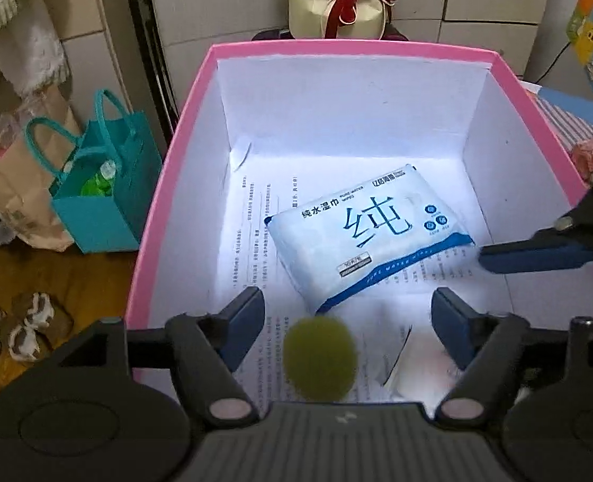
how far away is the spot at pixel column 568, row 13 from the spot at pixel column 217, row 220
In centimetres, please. 109.0 centimetres
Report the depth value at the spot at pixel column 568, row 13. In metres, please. 0.746 metres
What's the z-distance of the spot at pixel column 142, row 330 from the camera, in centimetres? 10.5 centimetres
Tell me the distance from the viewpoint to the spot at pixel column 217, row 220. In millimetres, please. 264 millimetres
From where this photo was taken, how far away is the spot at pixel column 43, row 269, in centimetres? 105.7 centimetres
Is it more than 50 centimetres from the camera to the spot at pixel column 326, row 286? nope
